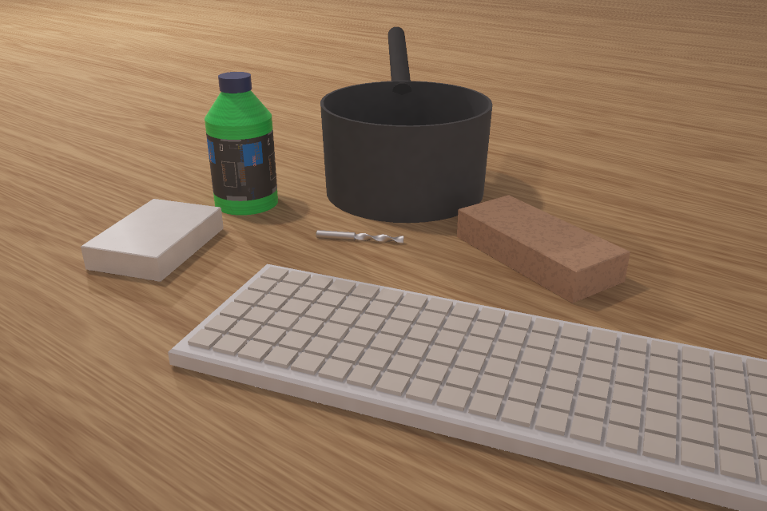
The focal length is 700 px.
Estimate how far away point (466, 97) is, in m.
0.744
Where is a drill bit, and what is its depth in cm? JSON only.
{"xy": [356, 236], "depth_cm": 62.9}
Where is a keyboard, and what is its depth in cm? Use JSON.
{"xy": [500, 380], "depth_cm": 42.4}
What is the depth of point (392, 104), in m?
0.779
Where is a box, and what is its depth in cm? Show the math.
Location: (543, 247)
Opposite edges: (458, 210), (616, 284)
Size in the image = sqrt((616 - 458)**2 + (284 - 210)**2) = 174 px
True size ~ 14.9 cm
Depth = focal length * true size / size in the image = 700 * 14.9 / 174 = 59.9 cm
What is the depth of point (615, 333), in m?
0.470
